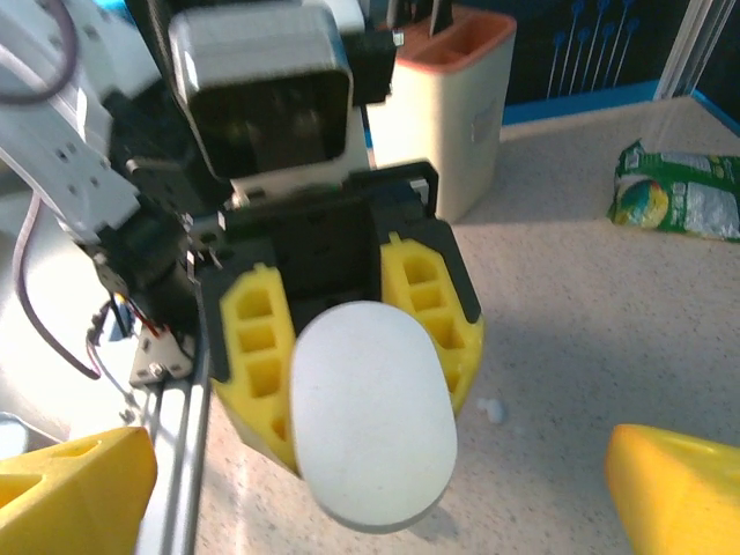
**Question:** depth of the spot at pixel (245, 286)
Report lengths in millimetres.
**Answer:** It's about 141 millimetres away.

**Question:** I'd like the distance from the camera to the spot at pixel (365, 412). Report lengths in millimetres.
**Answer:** Its depth is about 112 millimetres.

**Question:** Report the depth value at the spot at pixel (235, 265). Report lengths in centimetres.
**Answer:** It's about 14.6 centimetres away.

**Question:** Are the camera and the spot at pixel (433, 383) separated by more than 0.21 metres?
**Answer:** no

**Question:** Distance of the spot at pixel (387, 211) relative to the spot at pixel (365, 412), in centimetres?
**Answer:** Estimated: 7.5 centimetres.

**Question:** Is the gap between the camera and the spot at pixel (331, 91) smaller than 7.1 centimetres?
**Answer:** no

